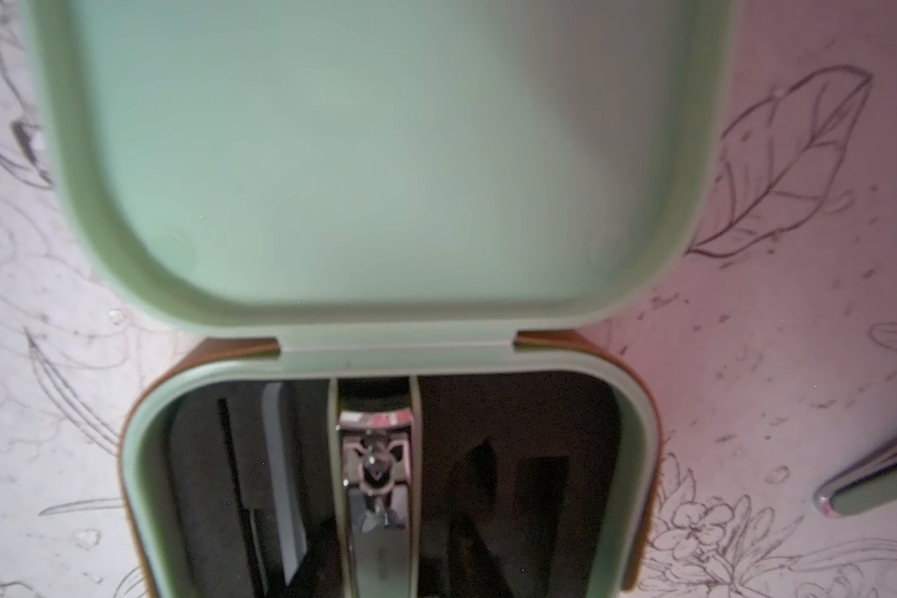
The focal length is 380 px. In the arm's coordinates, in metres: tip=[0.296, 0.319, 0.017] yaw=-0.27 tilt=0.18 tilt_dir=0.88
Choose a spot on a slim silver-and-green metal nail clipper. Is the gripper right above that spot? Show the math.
Slim silver-and-green metal nail clipper: at (379, 554)
Where the gripper would land: (399, 537)
Offset right in the picture ≈ -0.005 m
Offset up in the picture ≈ 0.005 m, after correcting for the viewing angle (in raw pixels, the point is below the landing spot)
Picture right, in the arm's axes = (cos(yaw), sin(yaw)) = (cos(-0.27), sin(-0.27)) = (0.964, -0.267)
Picture up, in the arm's axes = (-sin(yaw), cos(yaw)) = (0.267, 0.964)
Move = offset right × picture right + offset up × picture up = -0.005 × (0.964, -0.267) + 0.005 × (0.267, 0.964) = (-0.003, 0.006) m
New position = tip + move = (0.296, 0.319) + (-0.003, 0.006) = (0.293, 0.325) m
Length of the move = √((-0.003)² + 0.006²) = 0.007 m
Lined up (within 0.02 m)? 0.007 < 0.02, so yes
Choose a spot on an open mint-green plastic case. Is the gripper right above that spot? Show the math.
Open mint-green plastic case: at (141, 461)
Where the gripper would land: (399, 537)
Offset right in the picture ≈ -0.050 m
Offset up in the picture ≈ 0.031 m
Picture right, in the arm's axes = (cos(yaw), sin(yaw)) = (cos(-0.27), sin(-0.27)) = (0.964, -0.267)
Picture up, in the arm's axes = (-sin(yaw), cos(yaw)) = (0.267, 0.964)
Move = offset right × picture right + offset up × picture up = -0.050 × (0.964, -0.267) + 0.031 × (0.267, 0.964) = (-0.040, 0.043) m
New position = tip + move = (0.296, 0.319) + (-0.040, 0.043) = (0.256, 0.362) m
Length of the move = √((-0.040)² + 0.043²) = 0.059 m
Lined up (within 0.02 m)? 0.059 ≥ 0.02, so no
